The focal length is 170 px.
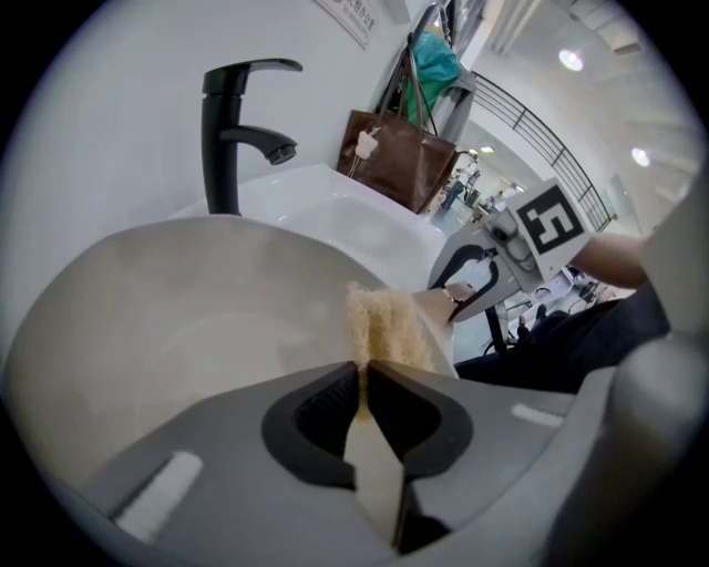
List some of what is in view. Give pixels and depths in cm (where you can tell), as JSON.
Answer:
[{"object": "brown bag", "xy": [392, 155], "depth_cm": 44.0}, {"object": "beige pan", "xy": [187, 332]}, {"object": "yellow scrubbing sponge", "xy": [386, 326], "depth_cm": 11.2}, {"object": "black tap", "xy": [226, 132]}]

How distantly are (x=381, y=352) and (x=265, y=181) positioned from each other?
35.6 centimetres

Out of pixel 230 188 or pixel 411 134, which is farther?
pixel 411 134

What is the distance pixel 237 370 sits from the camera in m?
0.128

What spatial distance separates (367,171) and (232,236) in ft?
1.632

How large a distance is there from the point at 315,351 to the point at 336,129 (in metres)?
0.566

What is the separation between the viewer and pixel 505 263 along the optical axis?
0.150 metres

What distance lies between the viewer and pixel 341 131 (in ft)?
1.341

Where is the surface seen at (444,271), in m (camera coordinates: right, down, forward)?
(0.117, -0.015, 0.204)

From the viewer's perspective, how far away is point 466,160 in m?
2.528

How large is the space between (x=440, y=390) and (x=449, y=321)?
0.150 meters

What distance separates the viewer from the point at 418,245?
0.358 m

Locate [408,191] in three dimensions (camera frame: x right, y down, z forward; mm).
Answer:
(171, -301, 492)

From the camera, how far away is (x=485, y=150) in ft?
7.721

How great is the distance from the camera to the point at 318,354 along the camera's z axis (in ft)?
0.537

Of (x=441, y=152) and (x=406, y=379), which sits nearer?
(x=406, y=379)

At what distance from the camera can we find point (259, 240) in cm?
14.6

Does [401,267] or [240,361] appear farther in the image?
[401,267]
